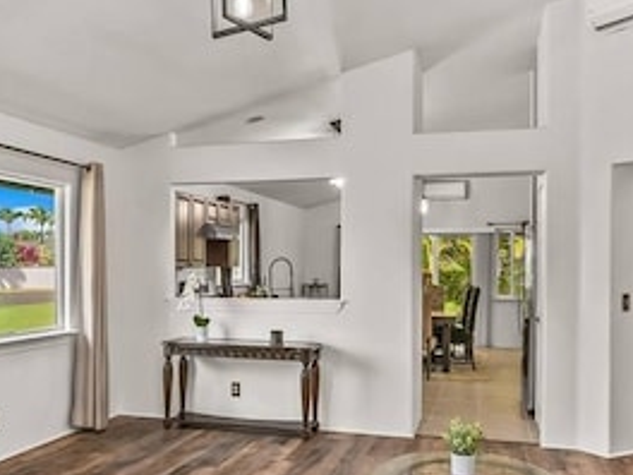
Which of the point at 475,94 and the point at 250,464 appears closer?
the point at 250,464

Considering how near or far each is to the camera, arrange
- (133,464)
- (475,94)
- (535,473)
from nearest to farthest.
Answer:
(535,473) < (133,464) < (475,94)

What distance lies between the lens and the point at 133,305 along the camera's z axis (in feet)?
20.0

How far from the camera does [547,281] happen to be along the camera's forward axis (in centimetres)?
547

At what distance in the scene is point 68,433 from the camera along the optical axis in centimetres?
539

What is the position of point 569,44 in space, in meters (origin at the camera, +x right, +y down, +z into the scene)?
(1.81, -1.39, 5.41)

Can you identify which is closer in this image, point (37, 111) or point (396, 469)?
point (396, 469)

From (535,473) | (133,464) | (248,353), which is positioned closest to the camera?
(535,473)

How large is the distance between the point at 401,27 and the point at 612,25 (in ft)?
4.67

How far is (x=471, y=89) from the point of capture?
733 cm

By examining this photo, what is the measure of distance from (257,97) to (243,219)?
6.81ft

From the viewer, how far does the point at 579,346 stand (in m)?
5.34

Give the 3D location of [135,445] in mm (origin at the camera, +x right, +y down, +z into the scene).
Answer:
(-1353, 1538, 5150)

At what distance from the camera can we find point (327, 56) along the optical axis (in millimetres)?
5276

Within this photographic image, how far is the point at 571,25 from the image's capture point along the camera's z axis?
17.7ft

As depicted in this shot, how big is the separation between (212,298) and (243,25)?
13.2ft

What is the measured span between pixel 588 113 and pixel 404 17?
1.55 metres

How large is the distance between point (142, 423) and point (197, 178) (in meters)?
2.11

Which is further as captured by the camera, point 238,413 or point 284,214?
point 284,214

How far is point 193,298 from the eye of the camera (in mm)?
6042

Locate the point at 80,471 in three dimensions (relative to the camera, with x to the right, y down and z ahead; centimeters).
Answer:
(-154, 152, 448)

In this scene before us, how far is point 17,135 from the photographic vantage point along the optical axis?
487 centimetres

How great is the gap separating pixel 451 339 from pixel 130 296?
4811mm
